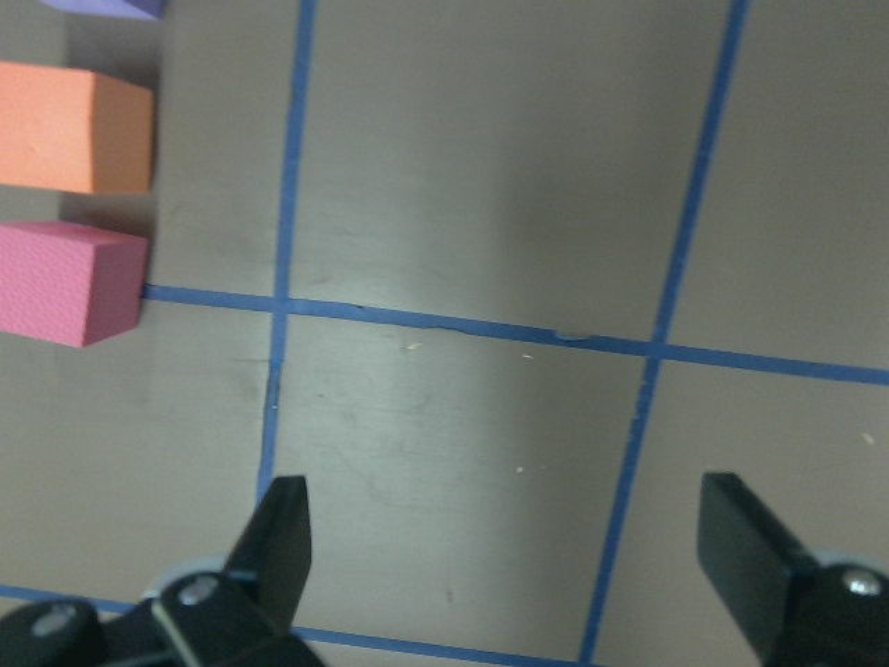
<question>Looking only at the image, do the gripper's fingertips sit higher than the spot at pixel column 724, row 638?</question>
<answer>yes</answer>
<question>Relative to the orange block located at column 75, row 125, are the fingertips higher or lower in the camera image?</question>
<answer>lower</answer>
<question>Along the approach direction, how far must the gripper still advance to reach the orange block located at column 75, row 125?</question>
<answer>around 20 cm</answer>
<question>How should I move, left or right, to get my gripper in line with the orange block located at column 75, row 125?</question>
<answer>left</answer>
